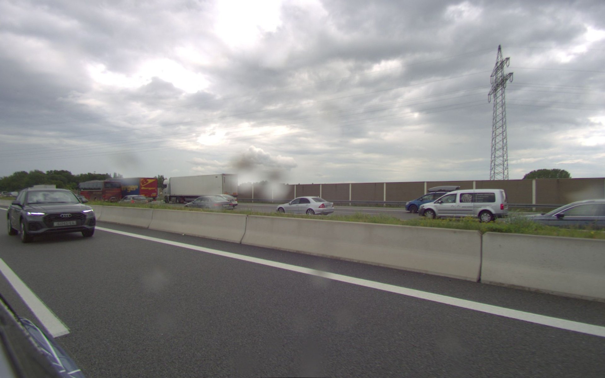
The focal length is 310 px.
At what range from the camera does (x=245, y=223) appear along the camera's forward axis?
29.5 feet

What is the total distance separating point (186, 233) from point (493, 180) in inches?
1238

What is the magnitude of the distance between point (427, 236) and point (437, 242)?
22 cm

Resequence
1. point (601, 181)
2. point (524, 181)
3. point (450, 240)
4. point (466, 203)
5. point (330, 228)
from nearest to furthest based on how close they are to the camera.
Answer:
1. point (450, 240)
2. point (330, 228)
3. point (466, 203)
4. point (601, 181)
5. point (524, 181)

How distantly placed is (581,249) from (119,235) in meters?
12.2

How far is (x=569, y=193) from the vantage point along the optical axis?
27.8m

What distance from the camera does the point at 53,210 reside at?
11869 mm

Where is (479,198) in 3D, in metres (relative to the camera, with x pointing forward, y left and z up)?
(17.44, -10.07, -0.58)

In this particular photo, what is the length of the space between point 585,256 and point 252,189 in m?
52.7

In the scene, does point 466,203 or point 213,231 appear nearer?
point 213,231

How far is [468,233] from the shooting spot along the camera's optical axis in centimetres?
527

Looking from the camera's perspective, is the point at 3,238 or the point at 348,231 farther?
the point at 3,238

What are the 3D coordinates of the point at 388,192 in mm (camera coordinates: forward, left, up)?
(38833, -11206, -586)

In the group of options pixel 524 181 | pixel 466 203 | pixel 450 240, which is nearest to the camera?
pixel 450 240

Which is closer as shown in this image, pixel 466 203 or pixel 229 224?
pixel 229 224

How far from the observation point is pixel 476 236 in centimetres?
518

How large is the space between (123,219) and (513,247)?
15.1 m

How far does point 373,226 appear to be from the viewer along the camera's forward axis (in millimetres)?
6387

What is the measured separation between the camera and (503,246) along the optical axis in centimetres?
491

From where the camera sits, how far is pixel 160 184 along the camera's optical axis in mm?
46737

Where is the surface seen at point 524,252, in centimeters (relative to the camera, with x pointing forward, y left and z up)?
(475, -342, -95)

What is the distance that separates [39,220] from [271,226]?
9341mm

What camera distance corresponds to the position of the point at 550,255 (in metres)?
4.54
